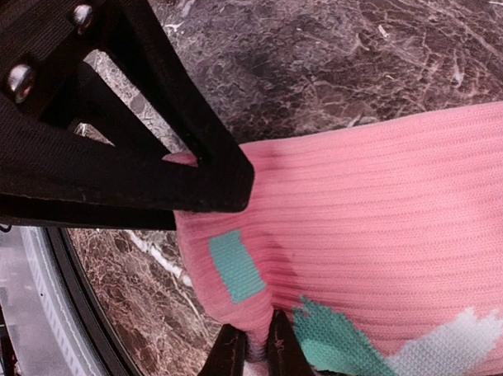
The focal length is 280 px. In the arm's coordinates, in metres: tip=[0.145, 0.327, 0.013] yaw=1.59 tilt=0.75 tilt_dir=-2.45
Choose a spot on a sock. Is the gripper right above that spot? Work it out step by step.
Sock: pixel (382, 232)
Spot straight below the gripper: (266, 316)
Gap right in the picture: about 0.043 m
Gap up in the picture: about 0.034 m
Picture right, in the arm's axes = (cos(yaw), sin(yaw)) = (cos(1.59), sin(1.59)) = (-0.019, 1.000)
Picture up, in the arm's axes = (-sin(yaw), cos(yaw)) = (-1.000, -0.019)
Move = gap right * picture right + gap up * picture up = 0.043 * (-0.019, 1.000) + 0.034 * (-1.000, -0.019) = (-0.035, 0.042) m
Target = tip + move = (0.145, 0.327) + (-0.035, 0.042) = (0.110, 0.369) m
Distance to move = sqrt((-0.035)^2 + 0.042^2) = 0.055 m
Lined up (within 0.02 m)? 0.055 >= 0.02, so no
